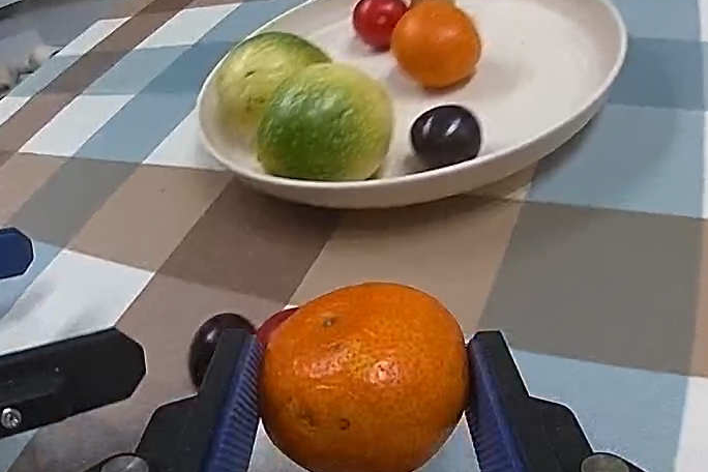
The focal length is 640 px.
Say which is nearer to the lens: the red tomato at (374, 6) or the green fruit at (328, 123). The green fruit, I think.
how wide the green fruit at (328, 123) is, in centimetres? Probably around 4.7 centimetres.
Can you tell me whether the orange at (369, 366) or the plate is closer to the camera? The orange, it seems.
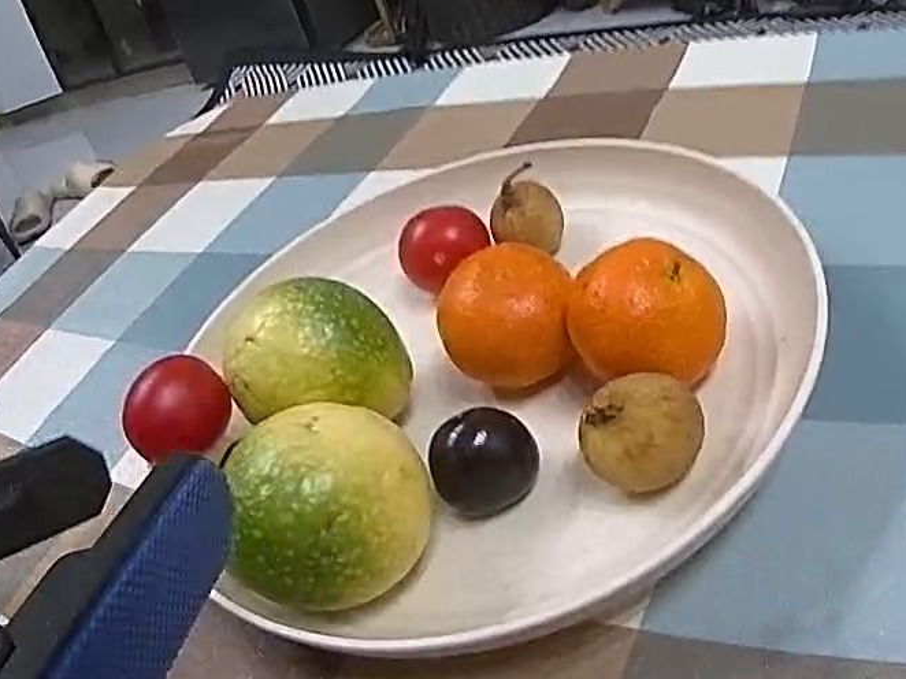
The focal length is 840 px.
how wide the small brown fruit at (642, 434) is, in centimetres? Probably around 2.8 centimetres.
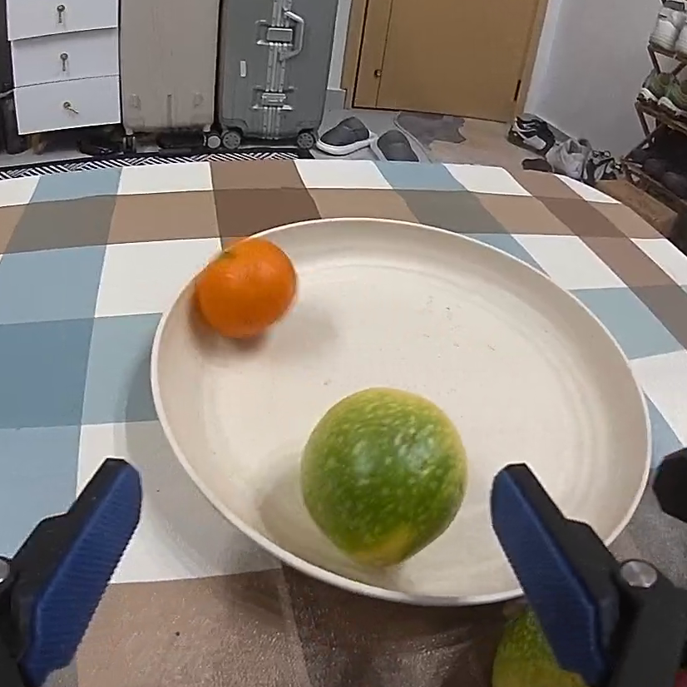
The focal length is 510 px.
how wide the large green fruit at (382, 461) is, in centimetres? Probably around 4.4 centimetres.
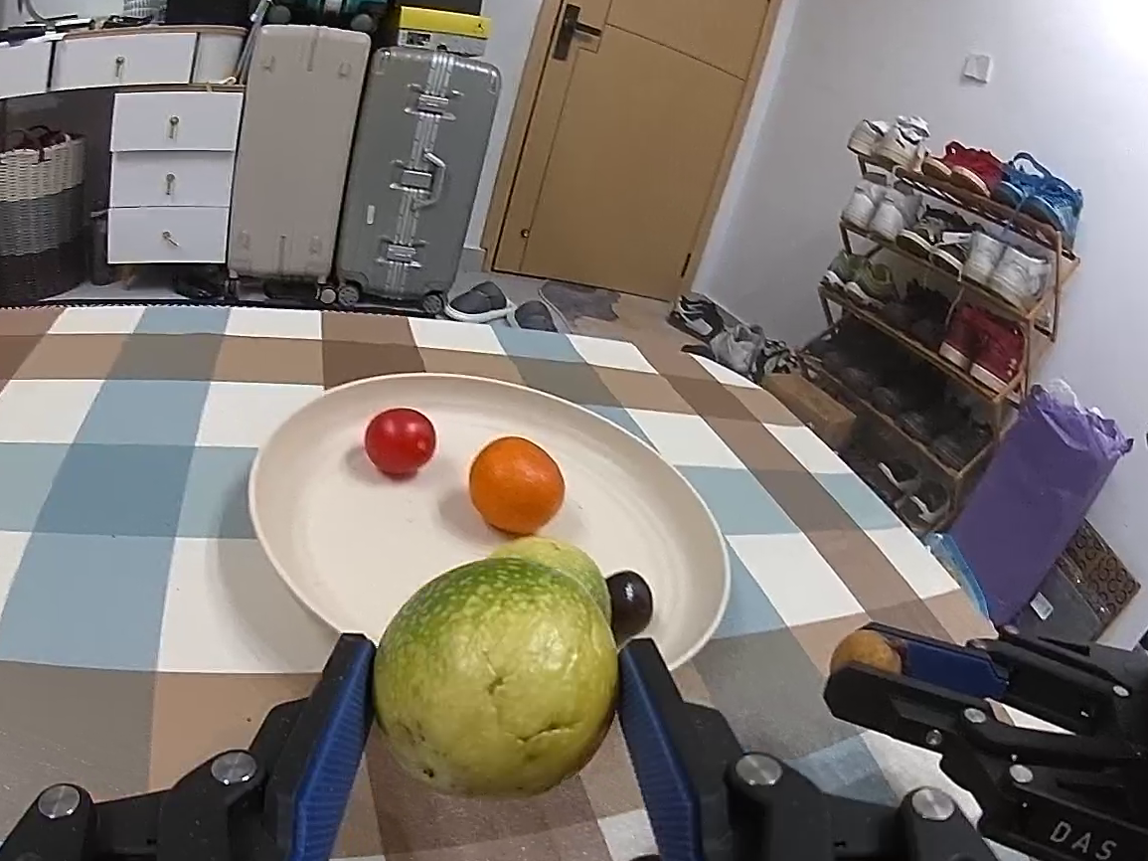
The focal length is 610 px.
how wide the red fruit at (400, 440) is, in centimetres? Probably around 3.0 centimetres.
